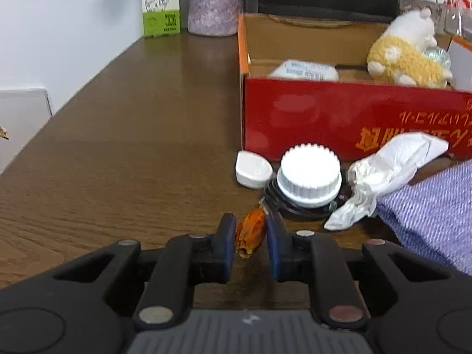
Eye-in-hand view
Input: Which half of the photo, left or right, would you crop off to get rid of the white cap seen at x=309, y=178? Return JSON.
Output: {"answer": "right"}
Input: If a laser pointer's dot moved from the plush to the white cap seen at x=309, y=178 on a screen displaying this picture, would it travel right or left? Return JSON.
Output: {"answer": "left"}
Input: Suppose you tipped the photo onto its side so its top edge faced right. Which of the plush or the white cap seen at x=309, y=178 would sit nearer the left edge? Return JSON.
Output: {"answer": "the white cap"}
Input: Suppose scene points in front of the lens get negative z values. Which object's z is the maximum of the two, the white cap seen at x=309, y=178 or the plush? Return JSON.
Output: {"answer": "the white cap"}
Input: Which side of the photo is the plush not on, right or left? Return JSON.
Output: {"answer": "left"}
Input: Would the white cap seen at x=309, y=178 need a longer hook than the plush to pull it in to the camera? Return JSON.
Output: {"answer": "no"}
